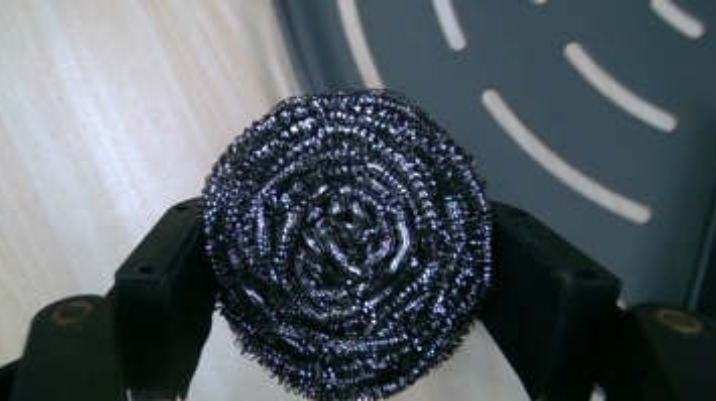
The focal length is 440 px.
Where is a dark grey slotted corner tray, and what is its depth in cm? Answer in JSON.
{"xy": [646, 160], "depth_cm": 18.4}
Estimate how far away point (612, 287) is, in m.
0.06
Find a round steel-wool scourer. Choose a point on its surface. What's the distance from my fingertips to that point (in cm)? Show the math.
Where the fingertips would meet: pixel (334, 218), depth ≈ 11.2 cm
Round steel-wool scourer: pixel (345, 206), depth ≈ 6.9 cm
Forward = object depth − fingertip depth = 6.9 − 11.2 = -4.3 cm
Right of the fingertips ≈ -0.2 cm
Down from the fingertips ≈ -0.4 cm
Distance = √(forward² + right² + down²) = √((-4.3)² + (-0.2)² + (-0.4)²) = 4.3 cm
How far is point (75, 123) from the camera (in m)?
0.20
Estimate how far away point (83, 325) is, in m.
0.06
